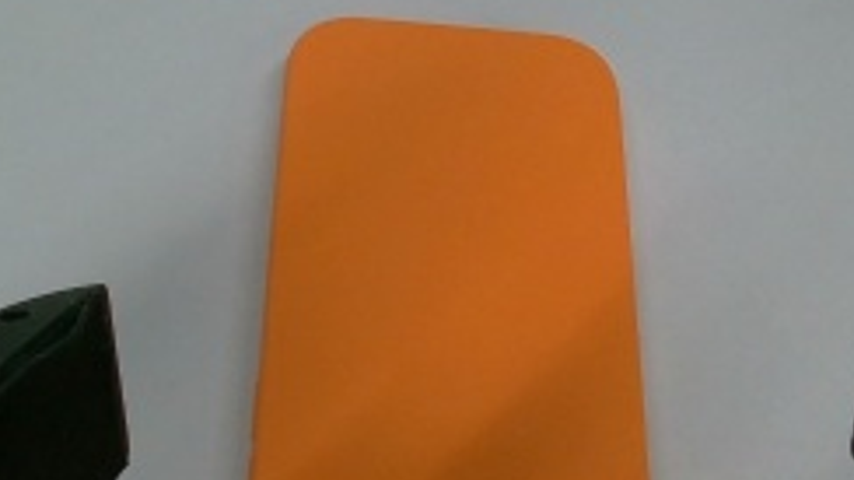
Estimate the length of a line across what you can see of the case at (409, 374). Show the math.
Real size ≈ 7.4 cm
Opposite edges: (260, 374), (638, 374)
Size in the image = 638 - 260 = 378 px
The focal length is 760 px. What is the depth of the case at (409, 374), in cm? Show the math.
Depth = focal length * real size / size in the image = 760 * 7.4 / 378 = 14.9 cm
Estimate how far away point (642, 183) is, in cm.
18.1
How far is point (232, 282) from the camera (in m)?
0.161
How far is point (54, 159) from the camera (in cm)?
16.5
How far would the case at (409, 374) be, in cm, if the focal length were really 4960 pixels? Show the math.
Depth = focal length * real size / size in the image = 4960 * 7.4 / 378 = 97.1 cm
